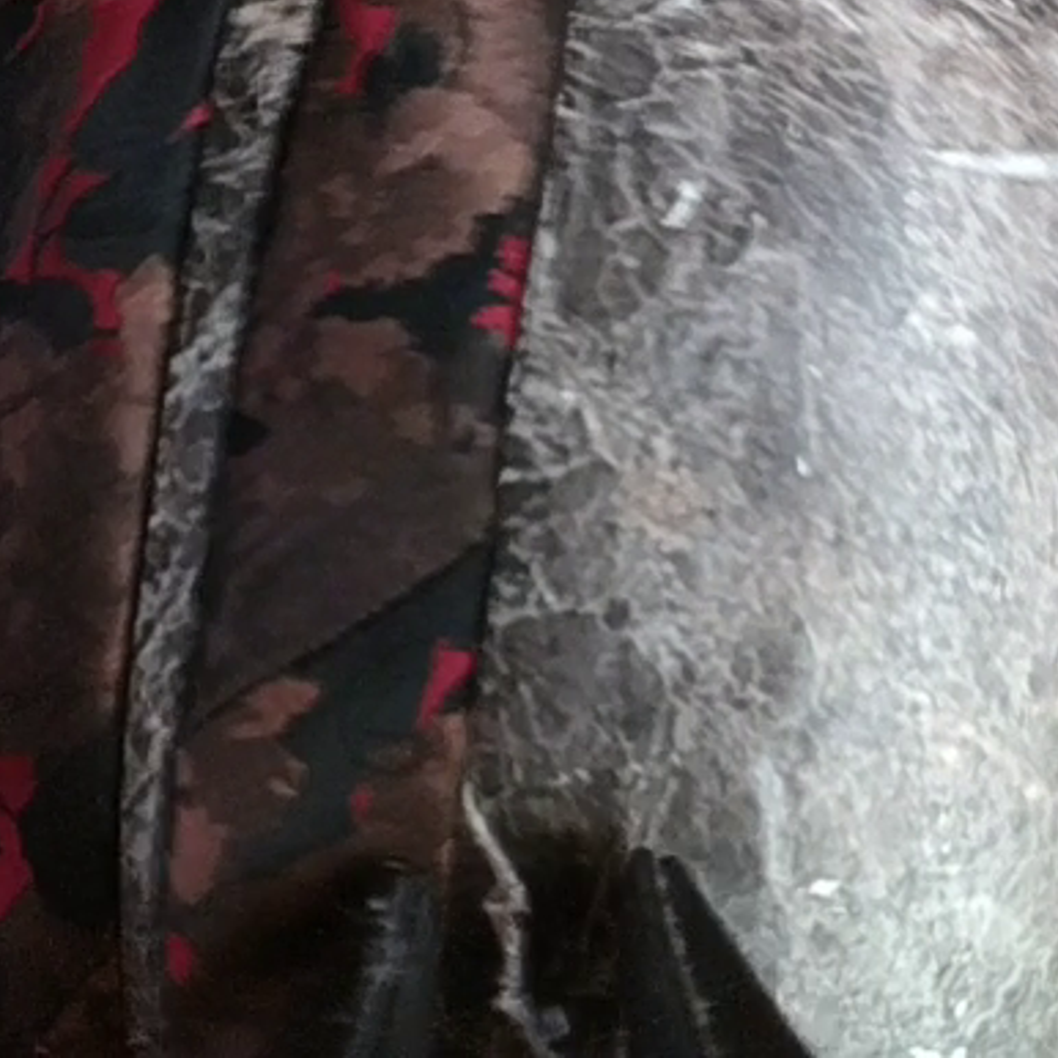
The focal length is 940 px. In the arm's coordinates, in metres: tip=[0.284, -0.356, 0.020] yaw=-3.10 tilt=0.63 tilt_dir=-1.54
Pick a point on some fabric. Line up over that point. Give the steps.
Fabric: at (34, 291)
Going straight down, the gripper lands at: (530, 887)
Error right in the picture ≈ -0.058 m
Error up in the picture ≈ 0.069 m
Picture right, in the arm's axes = (cos(yaw), sin(yaw)) = (cos(-3.10), sin(-3.10)) = (-0.999, -0.042)
Picture up, in the arm's axes = (-sin(yaw), cos(yaw)) = (0.042, -0.999)
Move = error right · picture right + error up · picture up = -0.058 · (-0.999, -0.042) + 0.069 · (0.042, -0.999) = (0.061, -0.066) m
Goal = tip + move = (0.284, -0.356) + (0.061, -0.066) = (0.345, -0.422) m
Distance to move = √(0.061² + (-0.066)²) = 0.090 m
Lined up before moving (within 0.02 m)? 0.090 ≥ 0.02, so no
